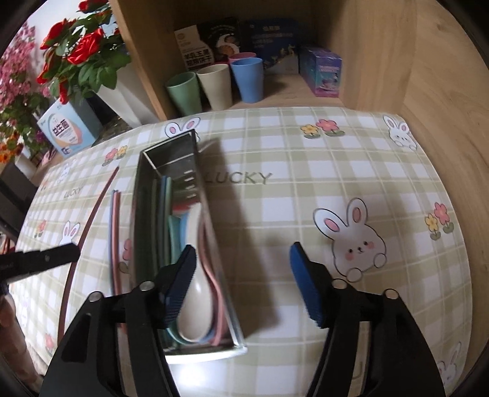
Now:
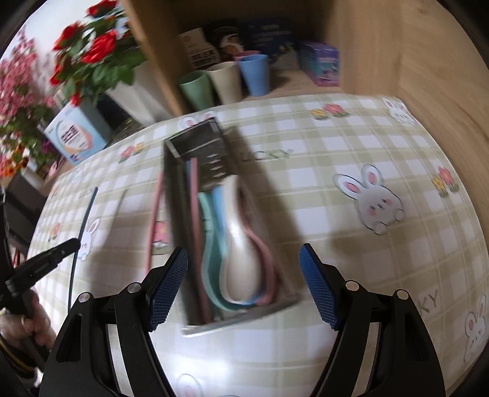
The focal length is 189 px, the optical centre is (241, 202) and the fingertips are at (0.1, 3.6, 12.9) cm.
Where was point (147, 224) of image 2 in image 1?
[119, 240]
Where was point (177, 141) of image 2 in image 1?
[153, 152]
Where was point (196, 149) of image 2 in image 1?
[174, 161]
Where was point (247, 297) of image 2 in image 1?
[199, 335]
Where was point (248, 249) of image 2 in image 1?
[204, 285]
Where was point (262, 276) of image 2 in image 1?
[213, 316]
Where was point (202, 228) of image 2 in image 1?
[167, 254]
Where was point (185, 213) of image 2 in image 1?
[154, 235]
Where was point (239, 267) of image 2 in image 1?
[195, 302]
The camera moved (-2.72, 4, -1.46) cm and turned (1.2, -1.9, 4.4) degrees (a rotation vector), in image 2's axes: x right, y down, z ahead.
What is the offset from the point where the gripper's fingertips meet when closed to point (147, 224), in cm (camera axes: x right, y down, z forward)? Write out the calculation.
Match in image 1: (119, 240)
Lens distortion: too large to triangulate
Depth ≈ 24.7 cm
Right of the camera ≈ -13.5 cm
Down from the camera ≈ 3.2 cm
From the fingertips = (right, down, depth) − fingertips = (-13.5, 3.2, 24.7) − (0.1, 3.6, 12.9) = (-13.6, -0.4, 11.8) cm
Between the fingers? no
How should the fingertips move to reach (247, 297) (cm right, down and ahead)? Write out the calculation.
Match in image 1: (199, 335)
Lens distortion: too large to triangulate
Depth ≈ 13.7 cm
Right of the camera ≈ 0.5 cm
Down from the camera ≈ 7.5 cm
From the fingertips = (right, down, depth) − fingertips = (0.5, 7.5, 13.7) − (0.1, 3.6, 12.9) = (0.4, 3.9, 0.8) cm
Between the fingers? no
